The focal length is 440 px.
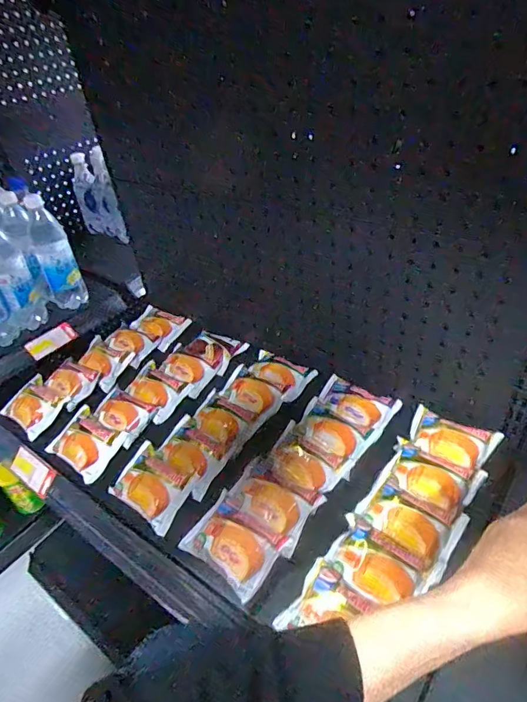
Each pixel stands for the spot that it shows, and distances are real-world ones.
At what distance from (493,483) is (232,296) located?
18.64 inches

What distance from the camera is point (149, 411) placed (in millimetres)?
618

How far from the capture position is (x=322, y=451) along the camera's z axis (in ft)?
1.82

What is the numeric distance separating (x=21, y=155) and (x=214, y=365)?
2.052ft

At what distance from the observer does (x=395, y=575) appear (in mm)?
425

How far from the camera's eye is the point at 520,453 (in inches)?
20.67

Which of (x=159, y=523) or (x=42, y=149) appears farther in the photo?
(x=42, y=149)

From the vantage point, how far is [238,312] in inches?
29.82

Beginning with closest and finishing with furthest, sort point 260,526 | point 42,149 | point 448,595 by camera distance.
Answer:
point 448,595 → point 260,526 → point 42,149

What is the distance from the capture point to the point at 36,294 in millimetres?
821

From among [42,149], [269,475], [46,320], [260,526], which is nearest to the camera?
[260,526]

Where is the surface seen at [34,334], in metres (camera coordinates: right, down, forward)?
(-0.434, -0.032, 0.841)

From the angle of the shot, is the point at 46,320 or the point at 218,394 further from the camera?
the point at 46,320

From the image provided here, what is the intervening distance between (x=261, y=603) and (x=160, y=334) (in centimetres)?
48.1

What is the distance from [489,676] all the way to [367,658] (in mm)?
170

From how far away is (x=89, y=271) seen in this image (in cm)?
88.7

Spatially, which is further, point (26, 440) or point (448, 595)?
point (26, 440)

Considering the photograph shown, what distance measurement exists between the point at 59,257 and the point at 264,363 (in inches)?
17.99

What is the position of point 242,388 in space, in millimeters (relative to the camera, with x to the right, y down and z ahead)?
(-30, 53, 635)

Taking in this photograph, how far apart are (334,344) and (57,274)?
0.55 metres

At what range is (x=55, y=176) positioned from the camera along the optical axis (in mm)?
1040

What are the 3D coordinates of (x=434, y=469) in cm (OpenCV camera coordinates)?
(19.6, 13.6, 51.0)

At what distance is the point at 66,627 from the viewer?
925mm
